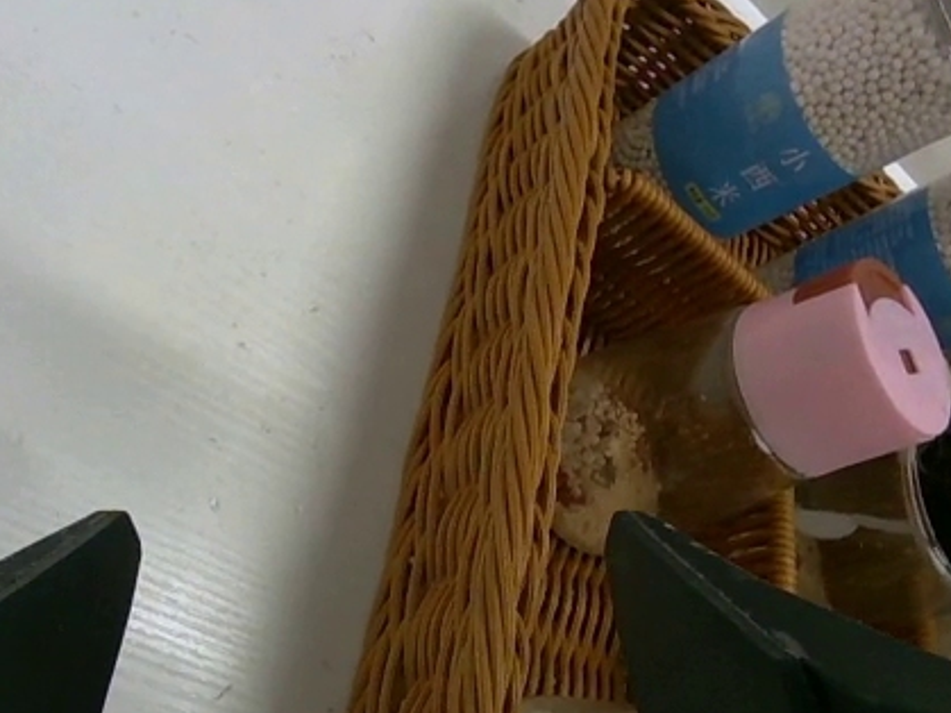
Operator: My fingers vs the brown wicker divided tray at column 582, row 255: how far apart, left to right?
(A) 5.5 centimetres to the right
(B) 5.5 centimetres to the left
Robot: A
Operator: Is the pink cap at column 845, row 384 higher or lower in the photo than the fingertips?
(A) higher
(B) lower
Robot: A
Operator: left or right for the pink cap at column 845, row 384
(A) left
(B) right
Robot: B
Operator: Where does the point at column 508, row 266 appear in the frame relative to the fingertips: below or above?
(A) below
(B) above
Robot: B
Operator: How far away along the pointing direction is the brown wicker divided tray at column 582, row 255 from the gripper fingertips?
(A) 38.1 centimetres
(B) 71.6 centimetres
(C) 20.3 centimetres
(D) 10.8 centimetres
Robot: D
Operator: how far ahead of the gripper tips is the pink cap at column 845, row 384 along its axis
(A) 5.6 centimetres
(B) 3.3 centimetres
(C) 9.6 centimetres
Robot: A
